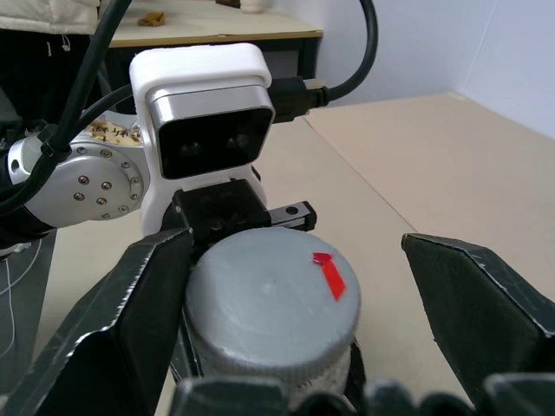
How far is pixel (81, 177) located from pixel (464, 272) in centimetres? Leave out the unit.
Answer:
18.3
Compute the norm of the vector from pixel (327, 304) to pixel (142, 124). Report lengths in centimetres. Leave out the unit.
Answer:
8.7
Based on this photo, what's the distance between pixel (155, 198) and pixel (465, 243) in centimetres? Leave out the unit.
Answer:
14.1
